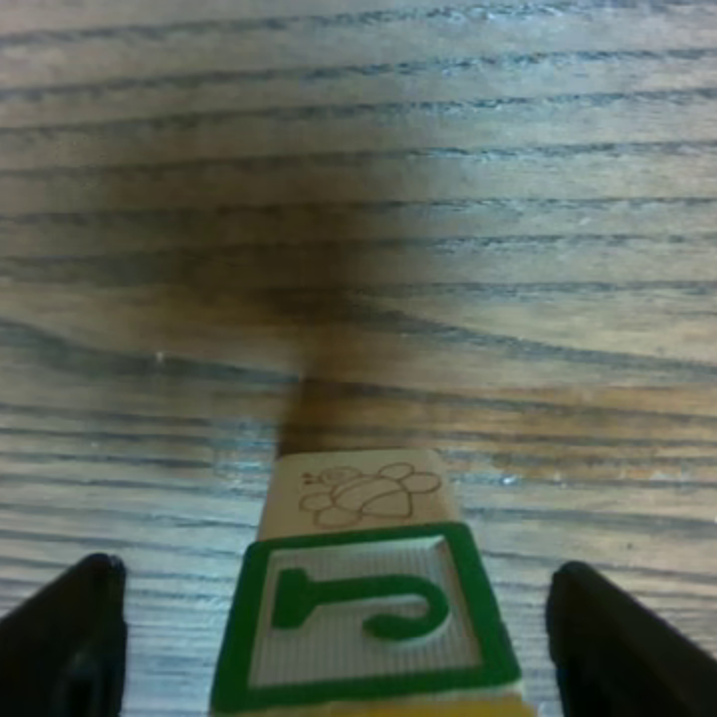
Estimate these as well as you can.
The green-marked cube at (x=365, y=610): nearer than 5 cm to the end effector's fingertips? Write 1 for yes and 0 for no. 1
